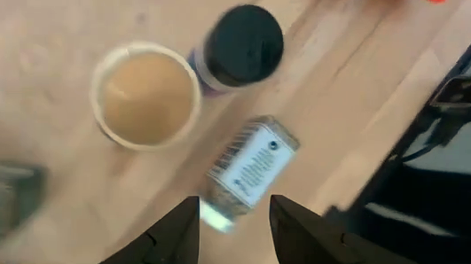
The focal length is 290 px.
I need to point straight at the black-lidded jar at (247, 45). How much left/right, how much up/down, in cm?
right 1.3; up 5.8
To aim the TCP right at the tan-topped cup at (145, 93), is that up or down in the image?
up
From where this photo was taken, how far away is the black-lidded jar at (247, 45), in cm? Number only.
16.2
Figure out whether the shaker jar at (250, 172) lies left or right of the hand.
right
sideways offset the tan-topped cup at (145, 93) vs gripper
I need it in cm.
left 4.2
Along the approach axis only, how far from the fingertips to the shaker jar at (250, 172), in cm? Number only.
12.7
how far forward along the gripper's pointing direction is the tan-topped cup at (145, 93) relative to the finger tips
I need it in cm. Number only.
5.8
